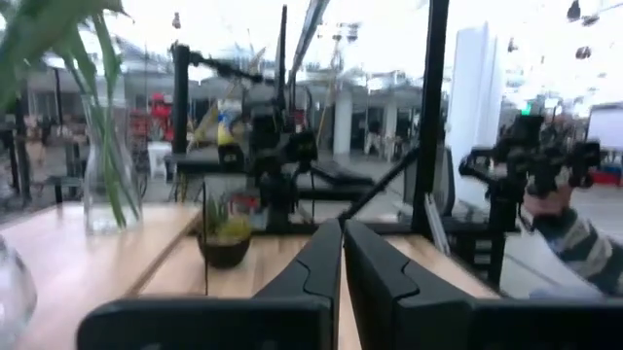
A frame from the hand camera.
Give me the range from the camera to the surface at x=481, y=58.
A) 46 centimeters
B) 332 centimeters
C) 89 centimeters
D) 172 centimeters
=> B) 332 centimeters
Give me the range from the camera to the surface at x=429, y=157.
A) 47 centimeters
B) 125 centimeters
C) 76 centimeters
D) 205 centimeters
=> C) 76 centimeters
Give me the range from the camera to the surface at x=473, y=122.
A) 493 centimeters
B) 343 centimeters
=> B) 343 centimeters
